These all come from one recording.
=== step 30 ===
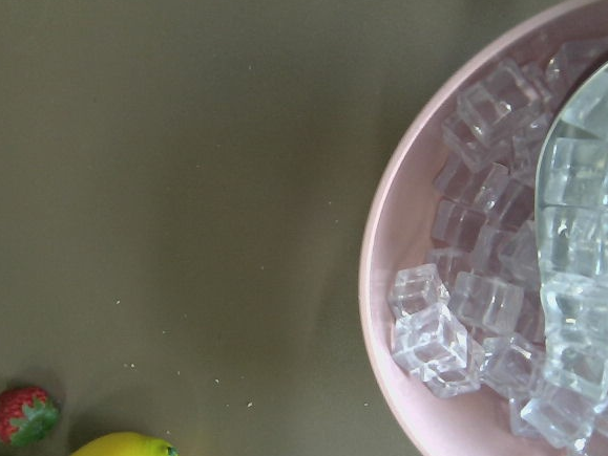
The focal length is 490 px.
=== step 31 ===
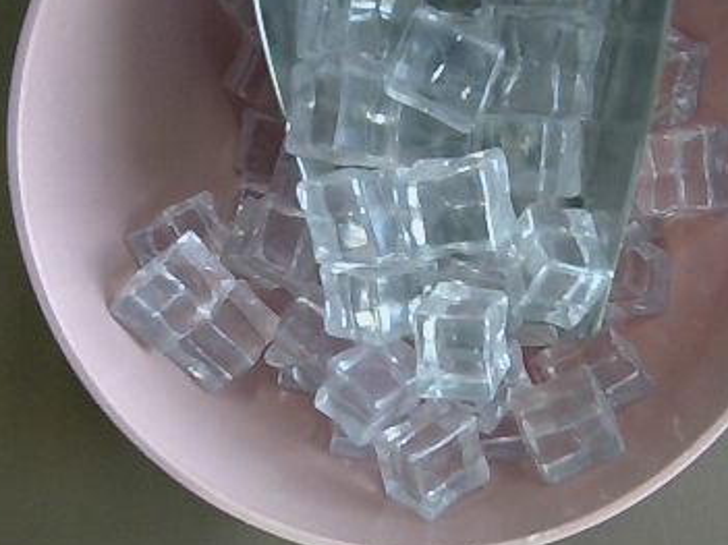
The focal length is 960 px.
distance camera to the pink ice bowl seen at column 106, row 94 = 269 mm
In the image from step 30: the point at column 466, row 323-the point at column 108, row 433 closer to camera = The point at column 466, row 323
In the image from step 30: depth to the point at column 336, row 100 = 259 mm
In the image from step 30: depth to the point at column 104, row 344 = 290 mm
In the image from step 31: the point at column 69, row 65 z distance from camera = 250 mm
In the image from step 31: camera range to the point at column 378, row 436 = 261 mm
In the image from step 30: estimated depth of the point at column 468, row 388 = 212 mm
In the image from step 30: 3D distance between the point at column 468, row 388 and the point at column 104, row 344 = 207 mm
